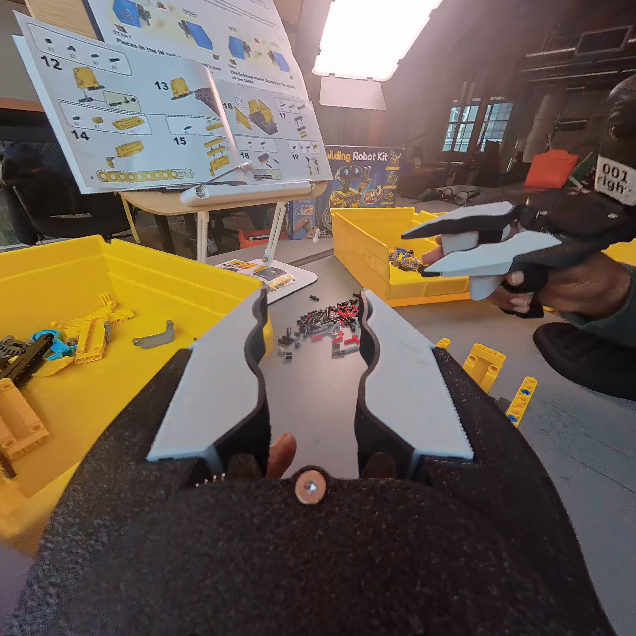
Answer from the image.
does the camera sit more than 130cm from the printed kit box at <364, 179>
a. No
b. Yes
a
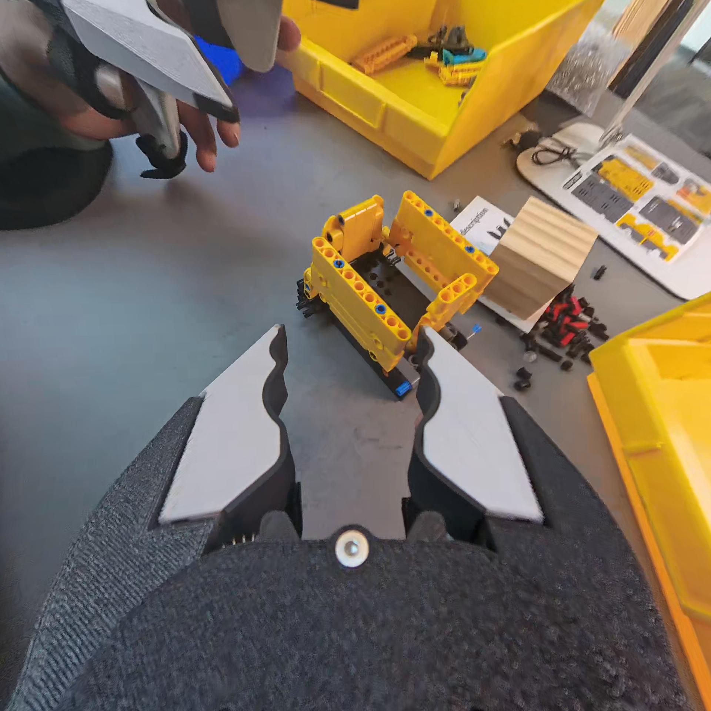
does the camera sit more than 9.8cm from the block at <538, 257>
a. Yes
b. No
a
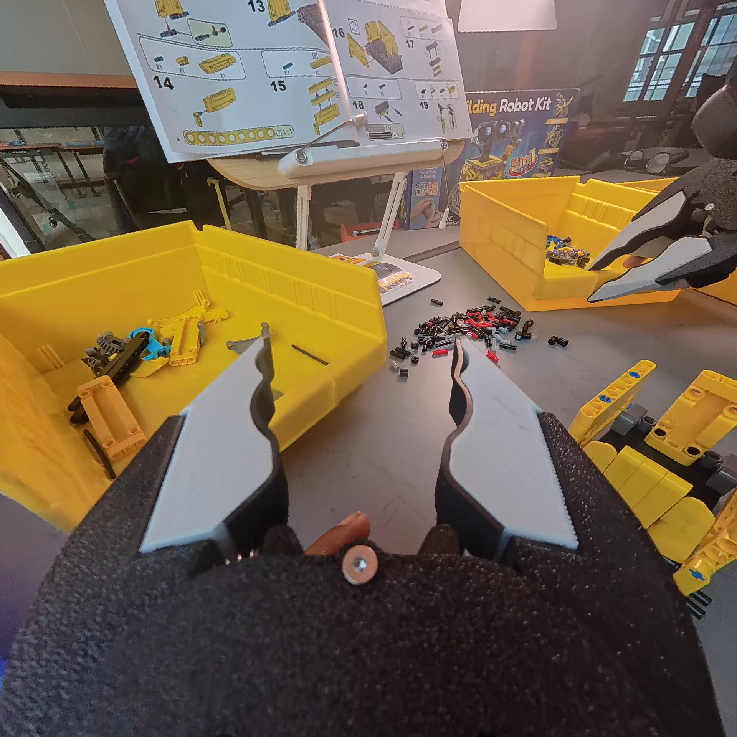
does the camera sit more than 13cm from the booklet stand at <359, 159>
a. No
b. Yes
b
